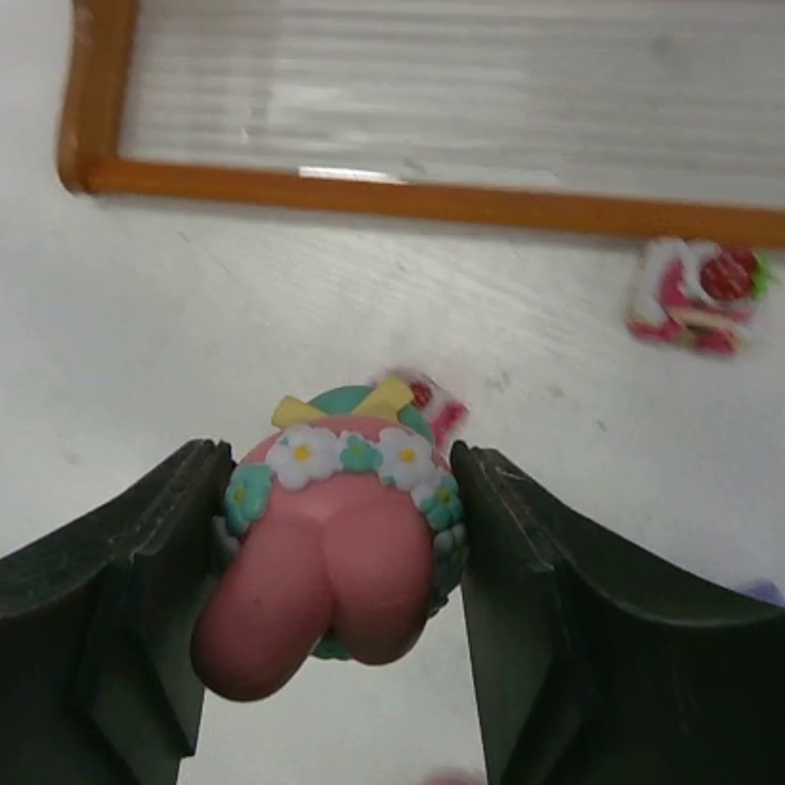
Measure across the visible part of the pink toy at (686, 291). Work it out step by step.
Physical span ≈ 4.8 cm
Endpoints: (636, 281), (759, 307)
Span in pixels = √((759 − 636)² + (307 − 281)²) = 126 px
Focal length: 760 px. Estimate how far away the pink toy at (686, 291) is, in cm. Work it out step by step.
Distance = focal length × physical span ÷ span in pixels = 760 × 4.8 ÷ 126 = 29.0 cm
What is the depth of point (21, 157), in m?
0.414
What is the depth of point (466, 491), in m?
0.121
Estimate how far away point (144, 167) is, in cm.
37.7
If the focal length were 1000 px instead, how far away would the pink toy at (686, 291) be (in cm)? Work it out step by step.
Distance = focal length × physical span ÷ span in pixels = 1000 × 4.8 ÷ 126 = 38.1 cm
